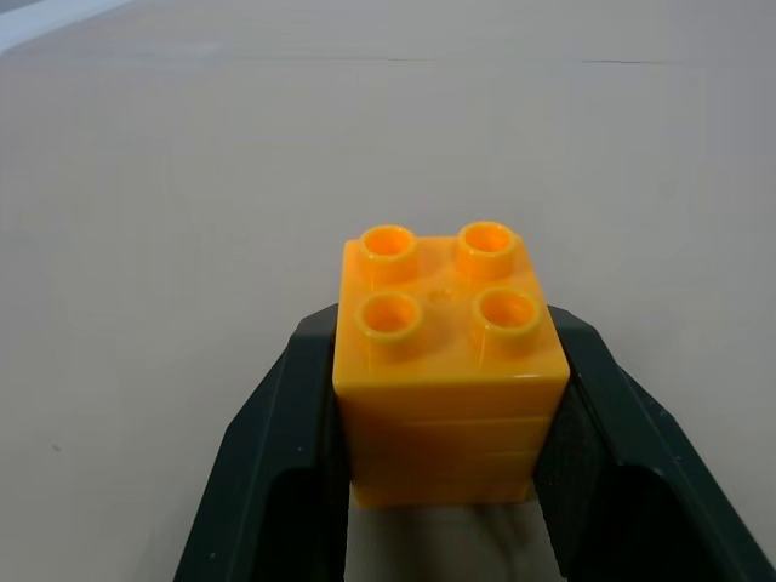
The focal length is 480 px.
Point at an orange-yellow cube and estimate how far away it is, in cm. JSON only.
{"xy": [451, 369], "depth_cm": 6.4}
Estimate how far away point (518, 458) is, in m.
0.076
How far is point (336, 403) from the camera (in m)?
0.066
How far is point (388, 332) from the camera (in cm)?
7.0
